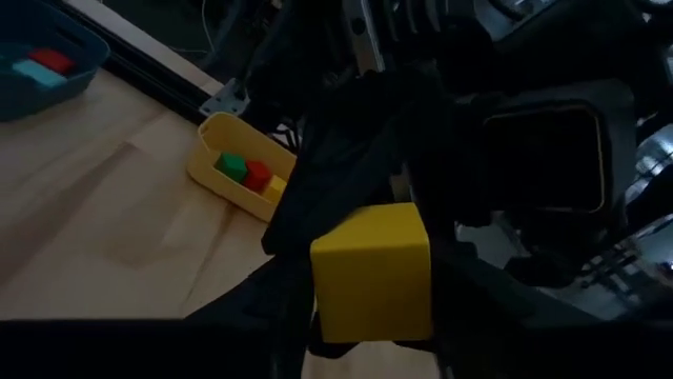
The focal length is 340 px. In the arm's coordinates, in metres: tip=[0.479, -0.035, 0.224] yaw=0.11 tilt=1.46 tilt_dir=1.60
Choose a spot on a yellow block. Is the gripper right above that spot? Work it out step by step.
Yellow block: pixel (370, 272)
Spot straight below the gripper: (370, 252)
Gap right in the image ≈ -0.008 m
Gap up in the image ≈ -0.022 m
Image right, in the arm's axes = (cos(yaw), sin(yaw)) = (cos(0.11), sin(0.11)) = (0.994, 0.110)
Image up, in the arm's axes = (-sin(yaw), cos(yaw)) = (-0.110, 0.994)
Move = gap right * image right + gap up * image up = -0.008 * (0.994, 0.110) + (-0.022) * (-0.110, 0.994) = (-0.006, -0.023) m
Goal = tip + move = (0.479, -0.035) + (-0.006, -0.023) = (0.473, -0.058) m
Distance to move = sqrt((-0.006)^2 + (-0.023)^2) = 0.024 m
Lined up (within 0.02 m)? 0.024 >= 0.02, so no
